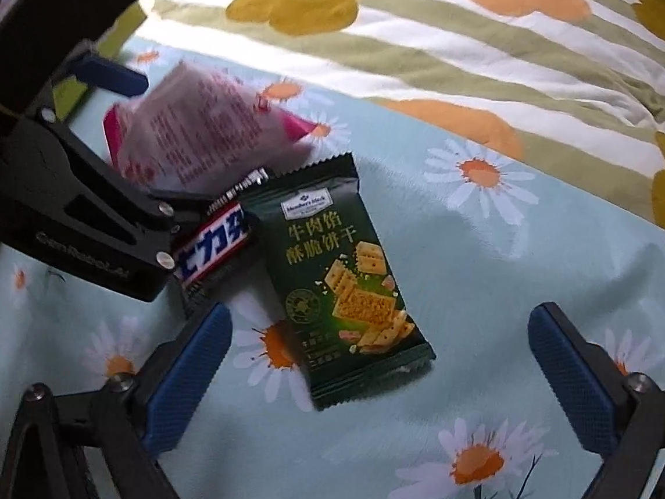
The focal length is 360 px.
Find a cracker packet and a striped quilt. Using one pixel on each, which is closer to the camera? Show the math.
Cracker packet: at (329, 271), depth ≈ 14.0 cm
Striped quilt: at (497, 29), depth ≈ 49.6 cm
Depths: 14.0 < 49.6
Closer: cracker packet
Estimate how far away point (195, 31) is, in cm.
53.0
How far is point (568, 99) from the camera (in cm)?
42.7
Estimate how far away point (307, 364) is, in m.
0.13
